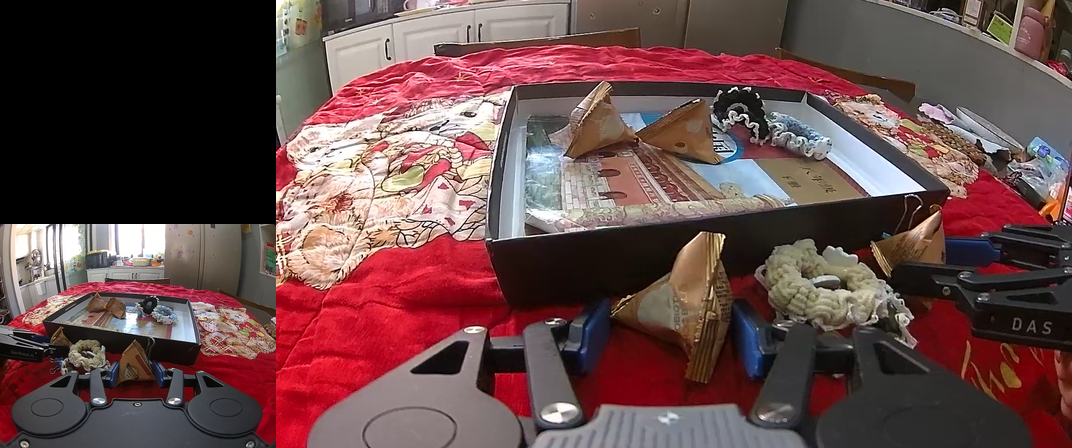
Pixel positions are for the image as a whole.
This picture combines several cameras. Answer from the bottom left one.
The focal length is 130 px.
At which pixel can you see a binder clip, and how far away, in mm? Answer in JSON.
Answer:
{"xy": [151, 344], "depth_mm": 179}

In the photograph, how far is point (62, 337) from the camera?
200 mm

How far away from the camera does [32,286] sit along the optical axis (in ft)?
7.666

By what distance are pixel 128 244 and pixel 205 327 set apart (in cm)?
236.8

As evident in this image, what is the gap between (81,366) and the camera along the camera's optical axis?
0.162 m

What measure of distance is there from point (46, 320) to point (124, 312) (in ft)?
0.637

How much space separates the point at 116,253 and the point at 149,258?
2.123ft

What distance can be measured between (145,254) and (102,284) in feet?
5.431

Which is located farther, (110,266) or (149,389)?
(110,266)

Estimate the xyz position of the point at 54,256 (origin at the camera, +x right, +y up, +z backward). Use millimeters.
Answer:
(-1218, 1128, -1354)

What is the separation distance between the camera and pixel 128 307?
1.197 feet

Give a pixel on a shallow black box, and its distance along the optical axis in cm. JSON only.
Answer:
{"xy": [172, 351], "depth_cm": 17.7}

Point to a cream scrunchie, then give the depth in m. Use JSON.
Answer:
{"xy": [86, 351], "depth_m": 0.193}

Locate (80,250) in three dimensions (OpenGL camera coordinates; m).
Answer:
(-1.022, 1.487, -1.823)

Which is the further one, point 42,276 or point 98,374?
point 42,276

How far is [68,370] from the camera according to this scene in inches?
6.18

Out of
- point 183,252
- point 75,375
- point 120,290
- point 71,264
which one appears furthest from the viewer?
point 71,264

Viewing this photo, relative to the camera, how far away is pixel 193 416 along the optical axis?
42 mm

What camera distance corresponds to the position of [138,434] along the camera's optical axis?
0.036m

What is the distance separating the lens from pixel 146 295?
14.34 inches
